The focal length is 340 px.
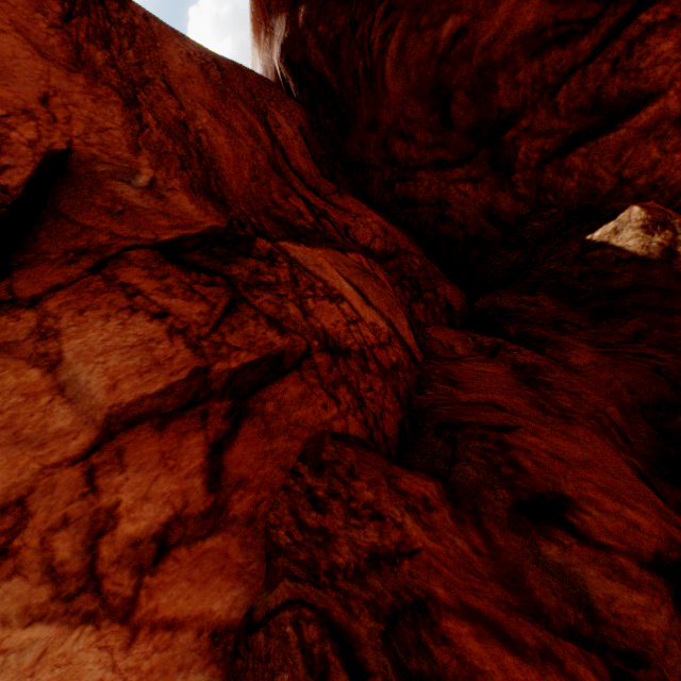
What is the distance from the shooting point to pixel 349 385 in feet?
13.4

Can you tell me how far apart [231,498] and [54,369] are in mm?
1924

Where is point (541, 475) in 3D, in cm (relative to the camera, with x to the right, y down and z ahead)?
(174, 117, 295)

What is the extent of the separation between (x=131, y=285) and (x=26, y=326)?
3.13 ft

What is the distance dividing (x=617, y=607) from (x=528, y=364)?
351 cm

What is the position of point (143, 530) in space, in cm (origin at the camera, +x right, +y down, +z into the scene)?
(-144, 138, 248)

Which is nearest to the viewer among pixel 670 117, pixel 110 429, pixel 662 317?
pixel 110 429

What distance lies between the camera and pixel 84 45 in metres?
5.62

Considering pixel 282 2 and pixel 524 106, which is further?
pixel 282 2

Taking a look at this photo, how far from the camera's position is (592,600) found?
90.4 inches

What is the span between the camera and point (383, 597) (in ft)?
6.93

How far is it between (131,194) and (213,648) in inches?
202

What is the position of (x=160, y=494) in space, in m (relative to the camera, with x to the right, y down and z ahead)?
(-1.39, 1.18, 2.62)

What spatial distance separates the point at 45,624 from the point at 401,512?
7.80ft

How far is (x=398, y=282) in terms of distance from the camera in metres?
7.87

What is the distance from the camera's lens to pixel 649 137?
6.79 meters

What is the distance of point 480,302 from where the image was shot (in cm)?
816

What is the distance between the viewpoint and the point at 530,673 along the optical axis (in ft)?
5.64

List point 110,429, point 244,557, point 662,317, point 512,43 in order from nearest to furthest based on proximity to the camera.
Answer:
point 244,557 < point 110,429 < point 662,317 < point 512,43

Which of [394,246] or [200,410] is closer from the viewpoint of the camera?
[200,410]

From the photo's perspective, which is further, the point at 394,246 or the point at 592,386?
the point at 394,246

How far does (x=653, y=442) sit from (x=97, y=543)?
6.17m

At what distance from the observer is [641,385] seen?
4824mm
